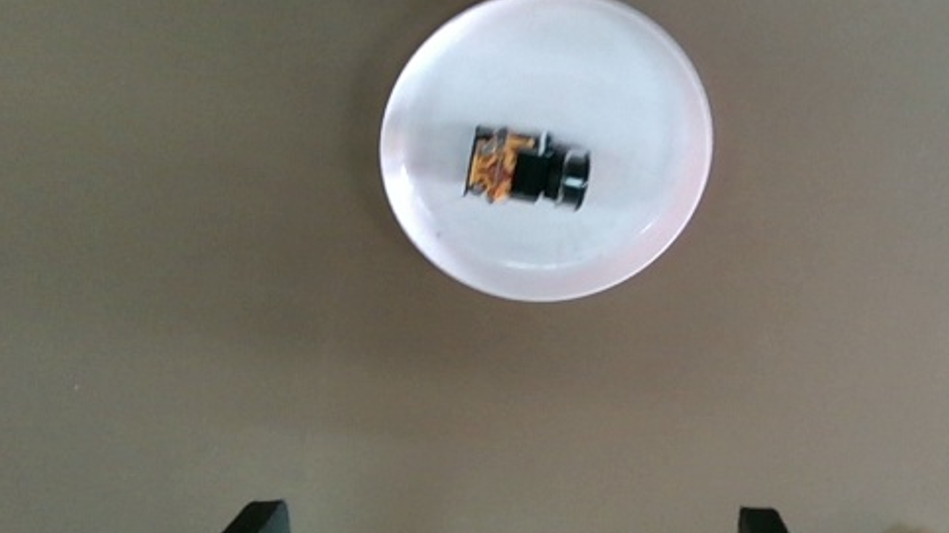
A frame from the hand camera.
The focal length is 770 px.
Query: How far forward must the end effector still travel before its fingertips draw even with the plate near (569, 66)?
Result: For the fingertips to be even with the plate near (569, 66), the arm must advance 265 mm.
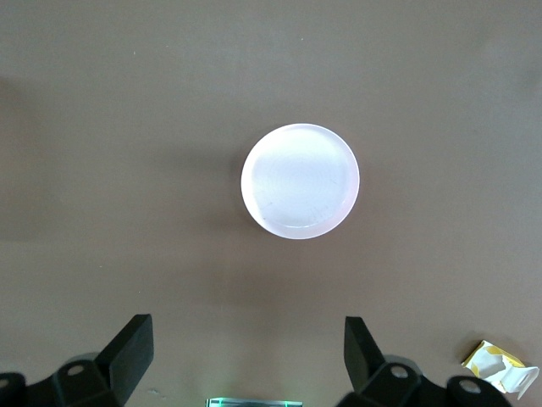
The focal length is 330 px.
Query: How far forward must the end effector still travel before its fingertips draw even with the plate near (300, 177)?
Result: For the fingertips to be even with the plate near (300, 177), the arm must advance 363 mm.
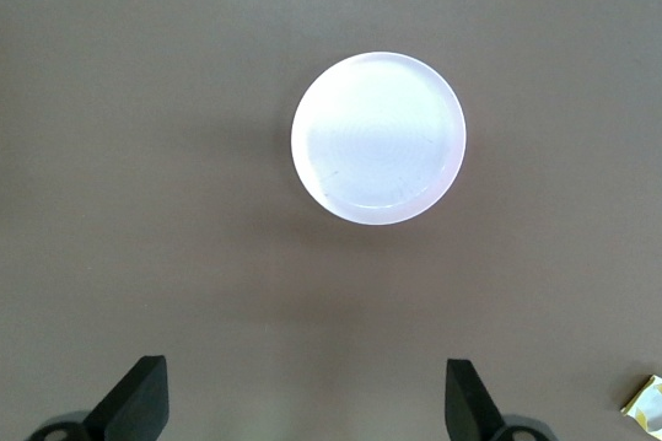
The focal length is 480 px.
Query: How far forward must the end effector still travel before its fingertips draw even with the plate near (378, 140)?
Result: For the fingertips to be even with the plate near (378, 140), the arm must advance 359 mm.
